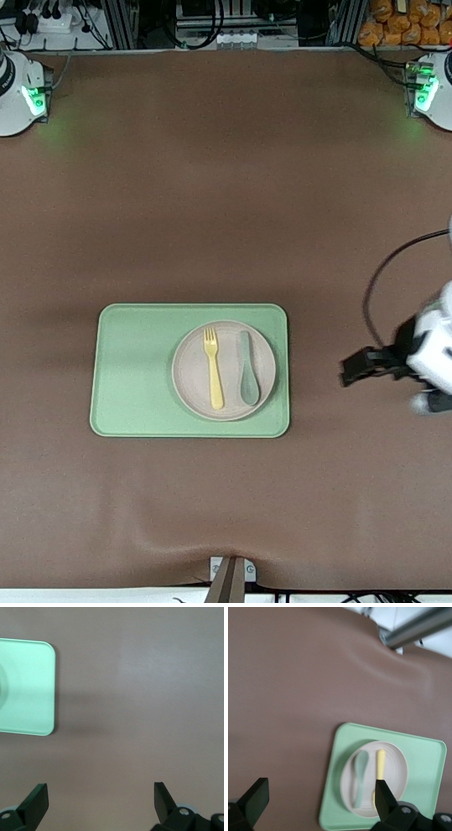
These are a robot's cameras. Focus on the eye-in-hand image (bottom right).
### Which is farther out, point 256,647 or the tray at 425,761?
The tray at 425,761 is more distant.

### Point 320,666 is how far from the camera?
Point 320,666 sits about 40.6 centimetres away.

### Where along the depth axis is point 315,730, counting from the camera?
About 41.0 centimetres from the camera.

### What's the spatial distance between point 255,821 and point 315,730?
Around 28.7 centimetres.

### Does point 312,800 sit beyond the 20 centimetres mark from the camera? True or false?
true

